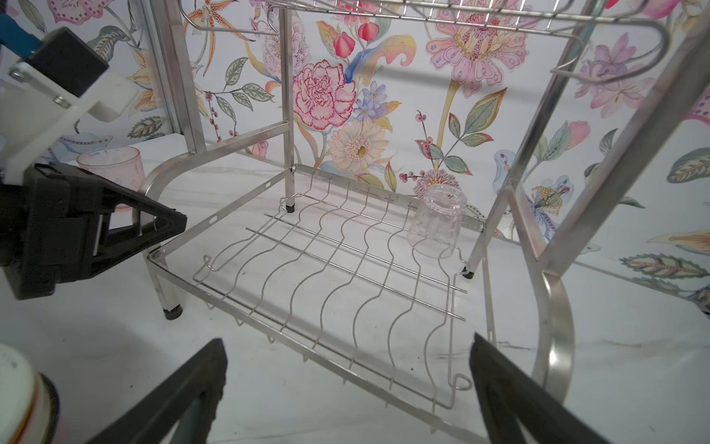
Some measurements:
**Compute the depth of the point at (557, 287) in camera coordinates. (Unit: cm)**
Its depth is about 14.7 cm.

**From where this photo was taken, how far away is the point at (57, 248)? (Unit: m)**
Estimated at 0.153 m.

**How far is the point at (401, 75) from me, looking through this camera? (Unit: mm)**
About 465 mm.

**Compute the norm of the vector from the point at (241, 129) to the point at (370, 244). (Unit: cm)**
roughly 48.0 cm

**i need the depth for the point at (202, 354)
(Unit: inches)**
The depth is 3.3 in.

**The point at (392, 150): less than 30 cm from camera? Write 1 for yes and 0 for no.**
0

